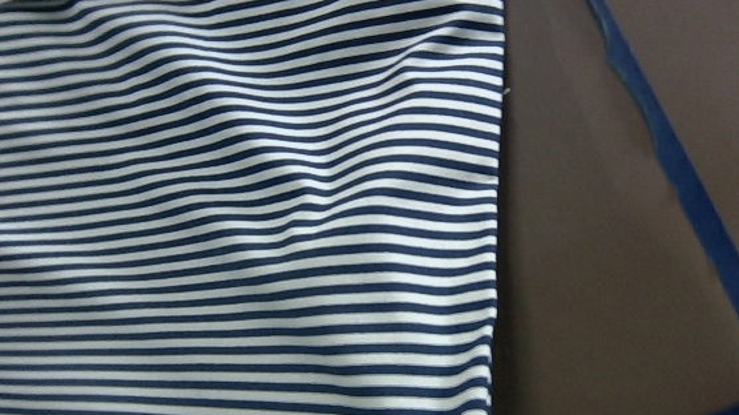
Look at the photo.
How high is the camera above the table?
The camera is at 0.241 metres.
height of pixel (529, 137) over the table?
Its height is 0.000 metres.
